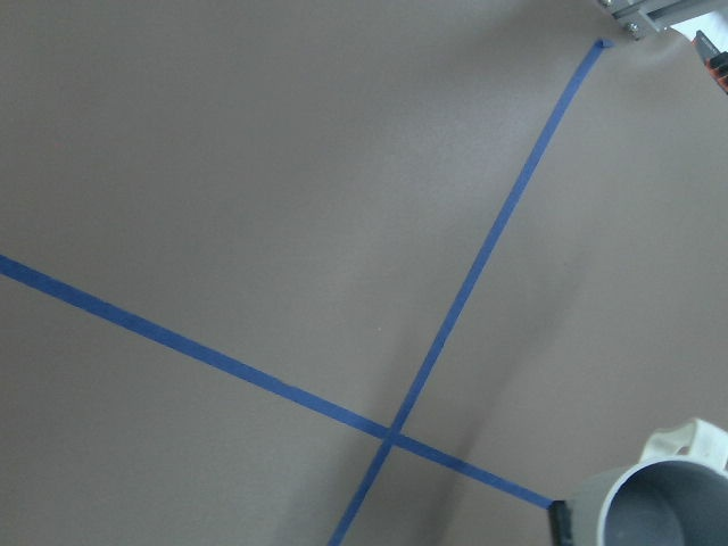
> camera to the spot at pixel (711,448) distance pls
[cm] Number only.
27.2
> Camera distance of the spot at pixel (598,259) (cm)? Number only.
45.1
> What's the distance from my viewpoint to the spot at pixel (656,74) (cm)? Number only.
44.4
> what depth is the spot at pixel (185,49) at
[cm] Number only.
31.9
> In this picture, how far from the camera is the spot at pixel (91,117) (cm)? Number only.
30.7
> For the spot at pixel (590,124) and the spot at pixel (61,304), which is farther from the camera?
spot at pixel (590,124)
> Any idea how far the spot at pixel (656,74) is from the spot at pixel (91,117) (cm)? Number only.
43.5
